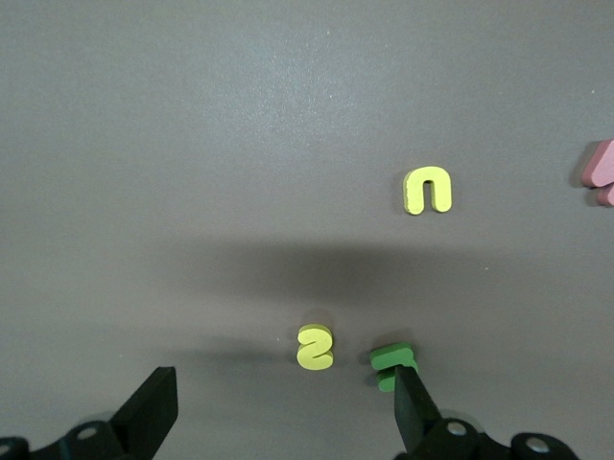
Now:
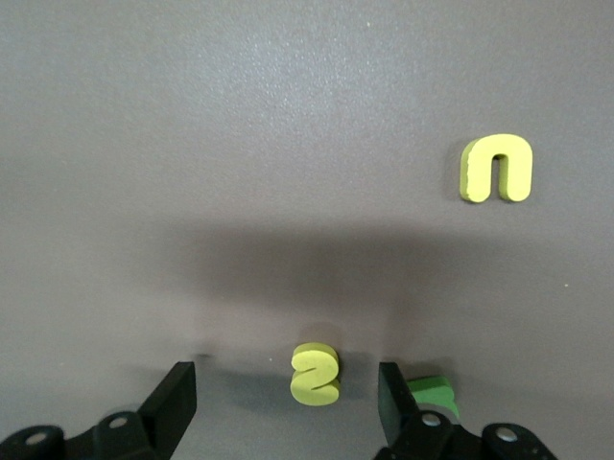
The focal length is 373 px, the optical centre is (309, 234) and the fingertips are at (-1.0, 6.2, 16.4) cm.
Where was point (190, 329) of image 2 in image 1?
[218, 321]
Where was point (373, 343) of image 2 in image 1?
[355, 321]
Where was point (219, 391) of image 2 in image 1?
[239, 366]
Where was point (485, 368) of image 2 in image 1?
[435, 333]
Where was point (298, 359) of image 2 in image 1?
[303, 336]
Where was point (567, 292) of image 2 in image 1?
[488, 274]
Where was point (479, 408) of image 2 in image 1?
[433, 364]
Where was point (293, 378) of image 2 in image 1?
[299, 349]
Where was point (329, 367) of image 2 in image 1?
[325, 340]
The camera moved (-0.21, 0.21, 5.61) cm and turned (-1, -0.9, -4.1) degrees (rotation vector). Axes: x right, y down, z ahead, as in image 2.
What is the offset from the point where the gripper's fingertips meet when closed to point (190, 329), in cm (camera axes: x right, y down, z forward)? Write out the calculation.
Match in image 1: (218, 321)
Lens distortion: small
With the camera's turn undone = (218, 321) rotated by (1, 0.9, 4.1) degrees = (219, 307)
Parallax in x = 219 - 190 = 29 px
Pixels from centre = 219 - 309 = -90 px
Depth = (focal length * move right - pixels from centre * move ahead) / parallax = (373 * (-0.21) - (-90) * 5.61) / 29 = (-78.33 - (-504.9)) / 29 = 426.57 / 29 = 14.7 cm
Right of the camera = (x - centre x) * depth / focal length = (190 - 309) * 14.7 / 373 = -4.7 cm
Down from the camera = (y - centre y) * depth / focal length = (329 - 234) * 14.7 / 373 = 3.7 cm
Offset = (right, down, depth) - fingertips = (-4.7, 3.7, 14.7) - (-1.0, 6.2, 16.4) = (-3.7, -2.5, -1.7) cm
Would the fingertips close on that exact spot? no
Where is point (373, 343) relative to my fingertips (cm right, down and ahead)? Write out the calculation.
Match in image 1: (355, 321)
Lens distortion: small
With the camera's turn undone = (355, 321) rotated by (1, 0.9, 4.1) degrees = (355, 318)
Parallax in y = 318 - 343 = -25 px
Pixels from centre = 318 - 234 = 84 px
Depth = (focal length * move down - pixels from centre * move ahead) / parallax = (373 * 0.21 - 84 * 5.61) / (-25) = (78.33 - 471.24) / (-25) = -392.91 / (-25) = 15.7 cm
Right of the camera = (x - centre x) * depth / focal length = (373 - 309) * 15.7 / 373 = 2.7 cm
Down from the camera = (y - centre y) * depth / focal length = (343 - 234) * 15.7 / 373 = 4.6 cm
Offset = (right, down, depth) - fingertips = (2.7, 4.6, 15.7) - (-1.0, 6.2, 16.4) = (3.7, -1.6, -0.7) cm
Would the fingertips close on that exact spot? maybe
